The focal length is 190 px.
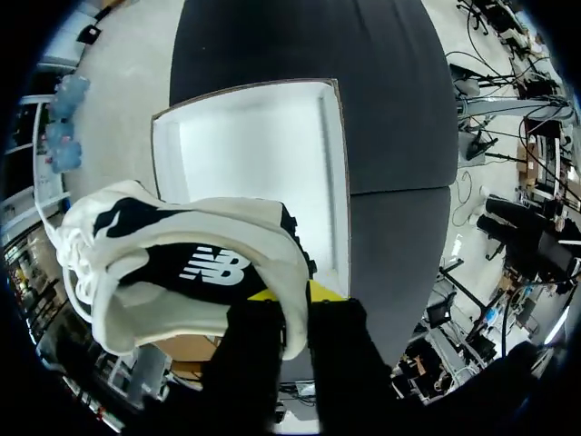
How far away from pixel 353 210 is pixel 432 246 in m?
0.297

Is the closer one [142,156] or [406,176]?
[406,176]

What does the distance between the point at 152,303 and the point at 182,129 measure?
0.317m

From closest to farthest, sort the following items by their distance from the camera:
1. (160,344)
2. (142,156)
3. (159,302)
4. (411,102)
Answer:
1. (159,302)
2. (411,102)
3. (142,156)
4. (160,344)

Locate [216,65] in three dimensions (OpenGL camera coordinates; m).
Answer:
(-0.157, 0.298, -0.276)

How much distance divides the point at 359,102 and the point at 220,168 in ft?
0.987

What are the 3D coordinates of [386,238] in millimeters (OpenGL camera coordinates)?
(218, -58, -417)

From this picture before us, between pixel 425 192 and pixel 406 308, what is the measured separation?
15.84 inches

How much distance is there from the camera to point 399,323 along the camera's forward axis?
54.3 centimetres

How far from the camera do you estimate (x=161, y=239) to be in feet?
0.294

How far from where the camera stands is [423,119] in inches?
13.09

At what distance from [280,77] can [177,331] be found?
15.79 inches

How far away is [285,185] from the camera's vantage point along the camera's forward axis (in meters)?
0.362

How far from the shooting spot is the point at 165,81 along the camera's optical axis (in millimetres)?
319

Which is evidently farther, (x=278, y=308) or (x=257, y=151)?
(x=257, y=151)

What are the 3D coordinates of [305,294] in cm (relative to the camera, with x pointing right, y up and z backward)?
(0.6, -4.2, -9.4)

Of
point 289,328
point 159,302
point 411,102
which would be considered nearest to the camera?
point 289,328

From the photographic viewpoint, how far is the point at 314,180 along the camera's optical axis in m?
0.363

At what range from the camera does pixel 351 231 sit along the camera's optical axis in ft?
1.323

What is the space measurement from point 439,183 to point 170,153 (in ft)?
1.990

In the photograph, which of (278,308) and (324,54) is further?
(324,54)

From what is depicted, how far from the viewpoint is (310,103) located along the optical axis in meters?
0.313

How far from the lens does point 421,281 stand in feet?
1.577
